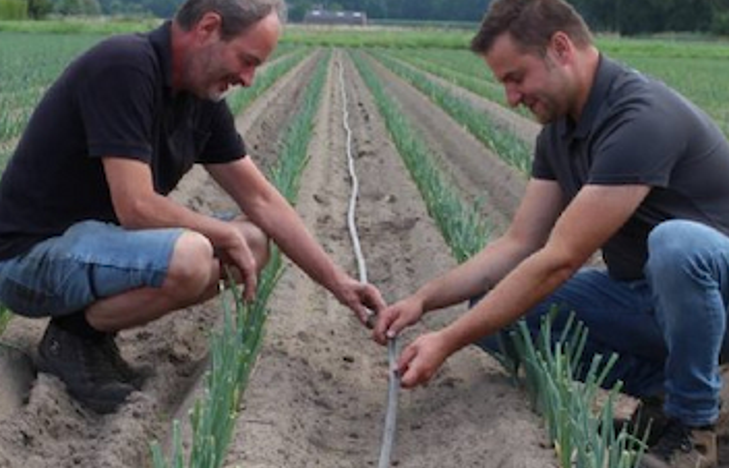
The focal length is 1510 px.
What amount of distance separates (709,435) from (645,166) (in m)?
0.74

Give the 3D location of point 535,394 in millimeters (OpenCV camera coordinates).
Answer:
(495, 465, 4366)

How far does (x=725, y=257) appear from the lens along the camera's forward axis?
394cm

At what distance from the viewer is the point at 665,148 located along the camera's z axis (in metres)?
3.90

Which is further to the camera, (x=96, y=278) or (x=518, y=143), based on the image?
(x=518, y=143)

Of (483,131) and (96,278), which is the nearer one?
(96,278)

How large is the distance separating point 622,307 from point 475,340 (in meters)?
0.58

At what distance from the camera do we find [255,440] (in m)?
3.87

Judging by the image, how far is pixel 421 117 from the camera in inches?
664

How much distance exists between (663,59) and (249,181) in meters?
32.4

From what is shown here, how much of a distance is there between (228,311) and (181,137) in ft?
2.35

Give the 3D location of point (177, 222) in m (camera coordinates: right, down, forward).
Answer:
(-0.53, -0.03, 4.32)

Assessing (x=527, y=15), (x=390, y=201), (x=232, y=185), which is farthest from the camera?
(x=390, y=201)

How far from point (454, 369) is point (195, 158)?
1098 millimetres

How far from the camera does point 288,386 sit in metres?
4.55

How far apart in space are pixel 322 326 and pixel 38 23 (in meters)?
47.4

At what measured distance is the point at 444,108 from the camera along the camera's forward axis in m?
16.1

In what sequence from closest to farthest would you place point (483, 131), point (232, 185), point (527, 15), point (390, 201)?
point (527, 15), point (232, 185), point (390, 201), point (483, 131)

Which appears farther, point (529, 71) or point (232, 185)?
point (232, 185)

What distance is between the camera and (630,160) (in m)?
3.85

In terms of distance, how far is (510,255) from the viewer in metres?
4.41

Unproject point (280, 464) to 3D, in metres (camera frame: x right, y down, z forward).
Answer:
(-0.21, 0.58, 3.77)

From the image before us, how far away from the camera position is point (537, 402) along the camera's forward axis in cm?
432
